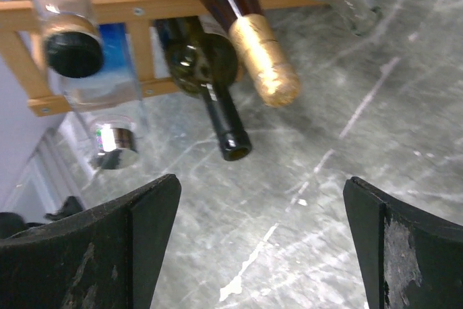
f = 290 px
Query: What's the straight-line gap from fingertip to the black cap at <73, 49>?
A. 27.5cm B. 12.6cm C. 130.8cm D. 59.9cm
Result: B
Query: What's the straight-line gap from fingertip to the wine rack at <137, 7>?
A. 20.2cm B. 10.0cm C. 5.0cm D. 2.5cm
Result: A
